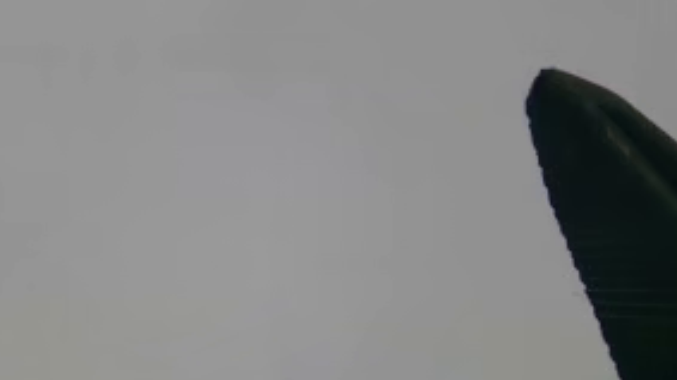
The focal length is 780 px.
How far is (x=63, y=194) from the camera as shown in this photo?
27.4 centimetres

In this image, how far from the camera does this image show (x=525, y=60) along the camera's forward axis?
1.310 feet

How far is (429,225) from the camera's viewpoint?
1.015 feet

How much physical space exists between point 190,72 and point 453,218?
12.5cm

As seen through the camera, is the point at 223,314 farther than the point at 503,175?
No

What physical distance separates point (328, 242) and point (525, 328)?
0.234 feet

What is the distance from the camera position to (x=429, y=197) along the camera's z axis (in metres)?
0.319

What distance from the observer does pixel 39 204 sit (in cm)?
26.8

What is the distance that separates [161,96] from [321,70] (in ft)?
0.253

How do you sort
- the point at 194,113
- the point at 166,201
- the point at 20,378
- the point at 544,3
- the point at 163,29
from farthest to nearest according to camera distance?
the point at 544,3 > the point at 163,29 > the point at 194,113 > the point at 166,201 > the point at 20,378

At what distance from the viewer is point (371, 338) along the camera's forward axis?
0.268m

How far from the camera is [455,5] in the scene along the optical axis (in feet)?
1.372

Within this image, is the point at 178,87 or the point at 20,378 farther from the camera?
the point at 178,87

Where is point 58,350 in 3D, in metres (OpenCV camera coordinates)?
(-0.087, 0.050, 0.234)

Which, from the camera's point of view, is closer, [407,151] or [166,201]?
[166,201]

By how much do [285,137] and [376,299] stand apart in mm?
81

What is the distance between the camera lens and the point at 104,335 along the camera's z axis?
0.241m

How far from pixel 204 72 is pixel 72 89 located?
5.9 centimetres

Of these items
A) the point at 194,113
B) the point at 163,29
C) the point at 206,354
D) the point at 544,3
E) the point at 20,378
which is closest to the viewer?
the point at 20,378

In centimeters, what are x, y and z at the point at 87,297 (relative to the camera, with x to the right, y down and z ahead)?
(-8.2, 3.6, 24.9)

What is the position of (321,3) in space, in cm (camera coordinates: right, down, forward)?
(-0.9, -9.4, 39.4)

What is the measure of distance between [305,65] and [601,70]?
14.8 cm

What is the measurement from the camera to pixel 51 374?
9.00 inches
